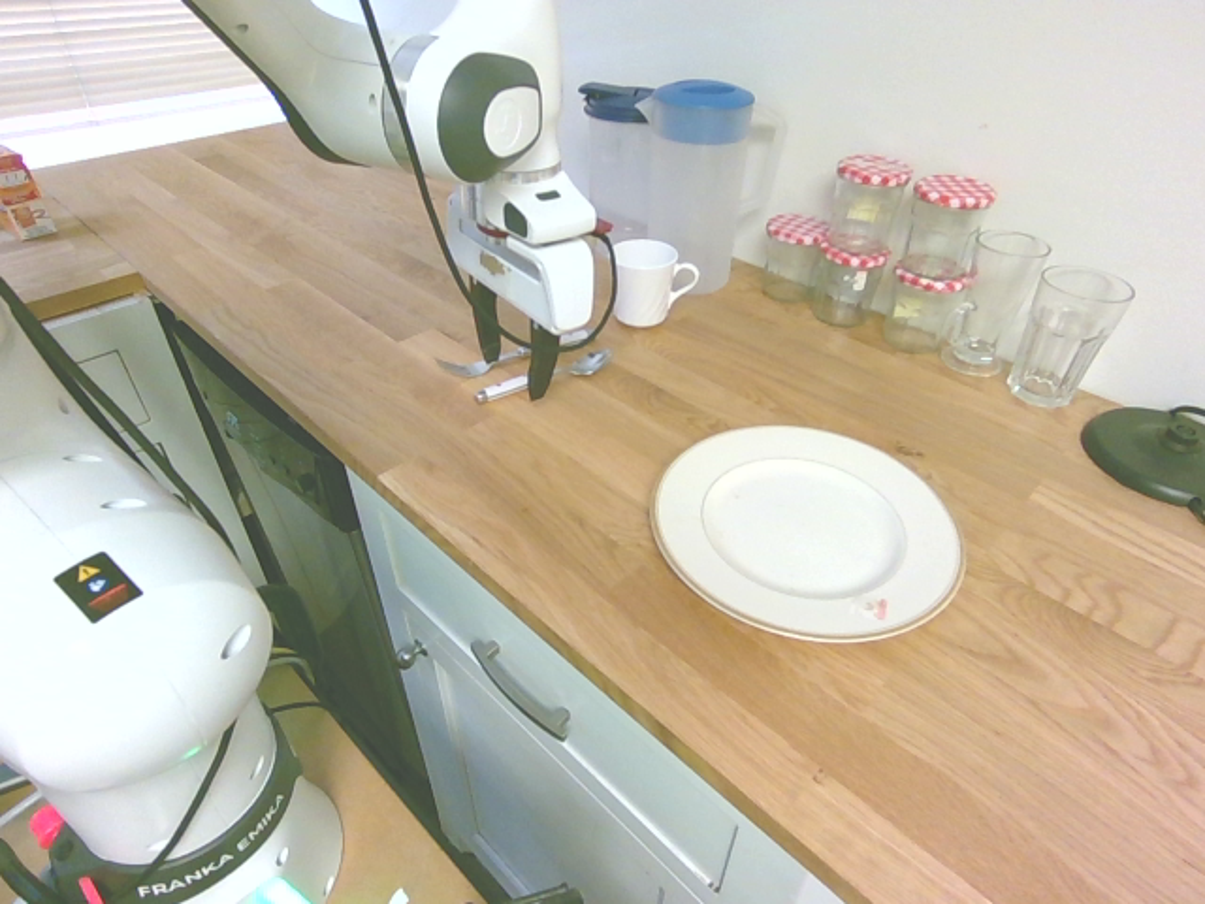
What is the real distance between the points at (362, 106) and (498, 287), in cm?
21.0
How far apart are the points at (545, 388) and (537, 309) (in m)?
0.103
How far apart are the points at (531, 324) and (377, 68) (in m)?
0.243
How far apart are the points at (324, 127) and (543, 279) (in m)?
0.194
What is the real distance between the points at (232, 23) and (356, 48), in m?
0.085
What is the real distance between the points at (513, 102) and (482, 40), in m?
0.043
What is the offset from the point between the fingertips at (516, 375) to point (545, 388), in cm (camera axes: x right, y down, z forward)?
3.2, 1.6, -3.3
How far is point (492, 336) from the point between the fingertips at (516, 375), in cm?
4.9
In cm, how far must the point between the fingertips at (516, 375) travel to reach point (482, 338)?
5.4
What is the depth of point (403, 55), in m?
0.492
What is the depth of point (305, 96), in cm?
51.3
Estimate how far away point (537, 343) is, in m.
0.678
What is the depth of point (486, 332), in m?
0.758
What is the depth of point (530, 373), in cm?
70.9
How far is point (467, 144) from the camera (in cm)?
49.7
